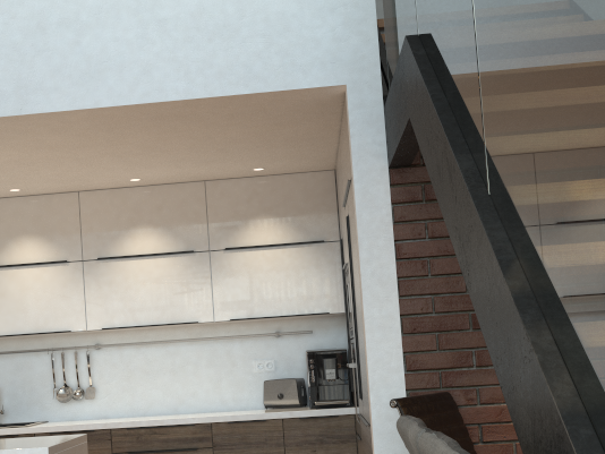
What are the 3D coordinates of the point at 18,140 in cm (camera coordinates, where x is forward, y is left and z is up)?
(515, 147, 45)

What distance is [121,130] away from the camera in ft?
16.8

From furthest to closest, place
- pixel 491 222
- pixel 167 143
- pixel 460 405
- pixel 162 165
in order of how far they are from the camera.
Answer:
1. pixel 162 165
2. pixel 167 143
3. pixel 460 405
4. pixel 491 222

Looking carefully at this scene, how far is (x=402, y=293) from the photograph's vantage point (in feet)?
14.8

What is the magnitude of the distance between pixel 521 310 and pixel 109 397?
5.27m

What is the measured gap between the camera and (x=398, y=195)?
15.0 feet

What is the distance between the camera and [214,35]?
4.68 meters

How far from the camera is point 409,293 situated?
14.8 feet

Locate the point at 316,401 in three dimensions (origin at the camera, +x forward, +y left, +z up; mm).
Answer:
(6342, -90, -1105)

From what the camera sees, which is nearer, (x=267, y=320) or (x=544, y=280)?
(x=544, y=280)

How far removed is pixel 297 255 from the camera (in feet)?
21.8

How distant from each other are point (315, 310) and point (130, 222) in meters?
1.37

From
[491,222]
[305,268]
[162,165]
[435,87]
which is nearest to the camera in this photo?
[491,222]

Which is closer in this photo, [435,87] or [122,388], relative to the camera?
[435,87]

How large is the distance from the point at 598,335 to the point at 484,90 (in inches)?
37.8

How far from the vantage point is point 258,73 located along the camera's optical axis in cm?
466

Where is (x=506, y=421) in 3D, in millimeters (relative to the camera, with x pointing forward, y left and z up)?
(4449, -890, -854)

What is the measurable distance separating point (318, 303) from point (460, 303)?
85.4 inches

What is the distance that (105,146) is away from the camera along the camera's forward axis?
17.9 feet

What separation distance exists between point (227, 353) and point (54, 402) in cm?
126

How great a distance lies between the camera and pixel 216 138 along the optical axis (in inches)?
217

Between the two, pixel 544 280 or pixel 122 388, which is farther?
pixel 122 388

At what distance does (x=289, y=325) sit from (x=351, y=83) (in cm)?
263
